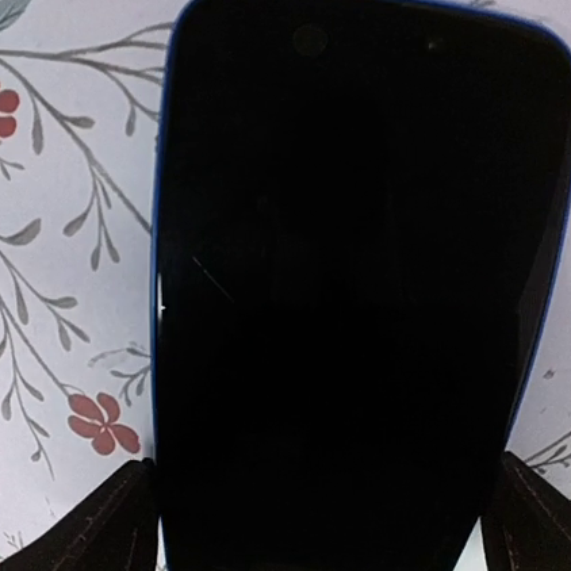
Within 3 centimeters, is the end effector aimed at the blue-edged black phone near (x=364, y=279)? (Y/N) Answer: N
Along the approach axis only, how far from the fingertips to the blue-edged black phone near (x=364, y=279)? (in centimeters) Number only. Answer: 1
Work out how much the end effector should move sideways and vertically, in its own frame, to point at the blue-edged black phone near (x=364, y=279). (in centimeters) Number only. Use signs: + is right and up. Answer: (1, 5)
